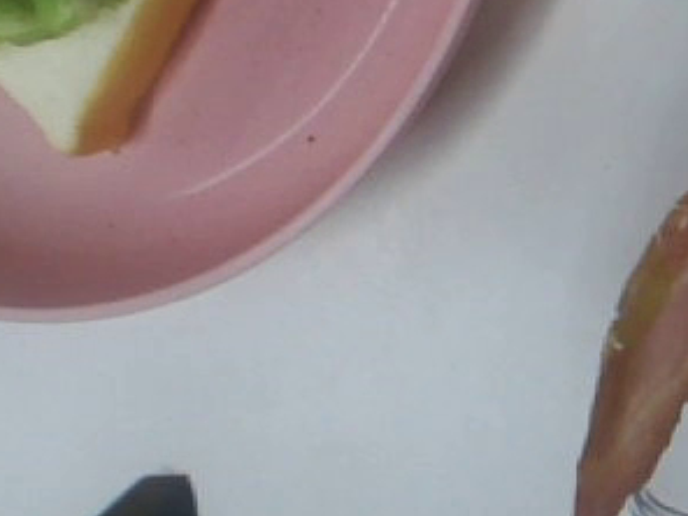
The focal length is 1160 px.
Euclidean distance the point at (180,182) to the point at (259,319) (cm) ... 3.5
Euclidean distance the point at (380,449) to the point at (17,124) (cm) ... 10.7
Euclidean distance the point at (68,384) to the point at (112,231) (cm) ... 4.6
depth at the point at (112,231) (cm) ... 25.6
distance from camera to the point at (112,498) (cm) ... 28.5
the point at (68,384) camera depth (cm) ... 28.2
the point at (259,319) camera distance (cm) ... 26.2
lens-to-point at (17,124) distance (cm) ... 26.4
